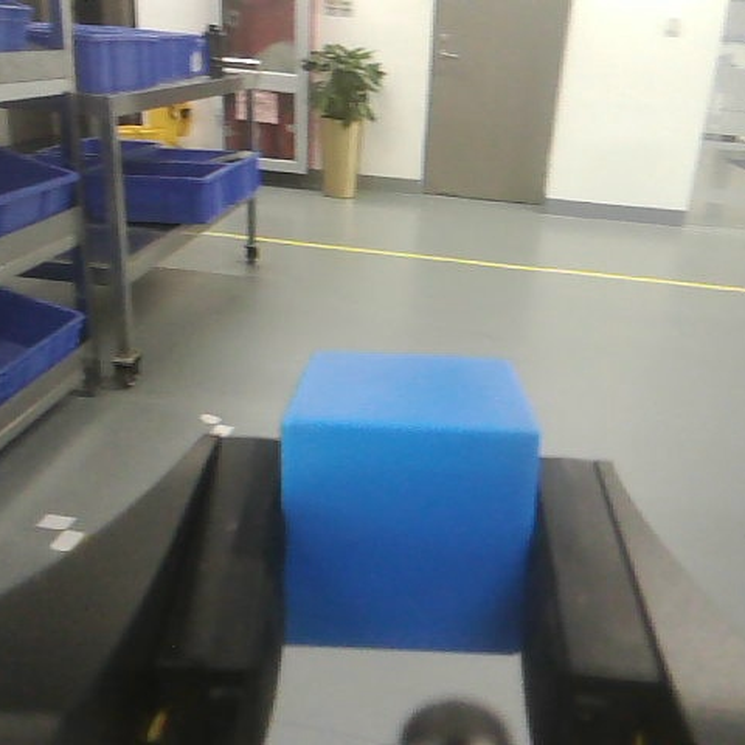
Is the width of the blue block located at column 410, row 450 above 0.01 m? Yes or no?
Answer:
yes
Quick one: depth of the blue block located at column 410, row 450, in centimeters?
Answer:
9.5 cm
